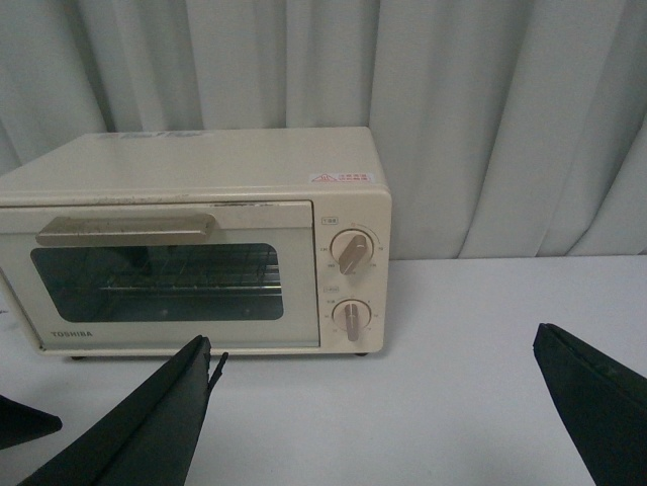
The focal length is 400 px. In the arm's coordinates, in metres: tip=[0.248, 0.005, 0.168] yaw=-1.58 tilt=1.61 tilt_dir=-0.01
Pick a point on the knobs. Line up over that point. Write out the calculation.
Knobs: pixel (351, 252)
Going straight down, the gripper lands: below the image
Error right in the image ≈ 0.012 m
Error up in the image ≈ 0.217 m
Image right, in the arm's axes = (cos(yaw), sin(yaw)) = (cos(-1.58), sin(-1.58)) = (-0.009, -1.000)
Image up, in the arm's axes = (-sin(yaw), cos(yaw)) = (1.000, -0.009)
Move = error right × image right + error up × image up = 0.012 × (-0.009, -1.000) + 0.217 × (1.000, -0.009) = (0.217, -0.014) m
Goal = tip + move = (0.248, 0.005) + (0.217, -0.014) = (0.465, -0.009) m
Distance to move = √(0.217² + (-0.014)²) = 0.217 m
Already lined up (within 0.02 m)? 0.217 ≥ 0.02, so no
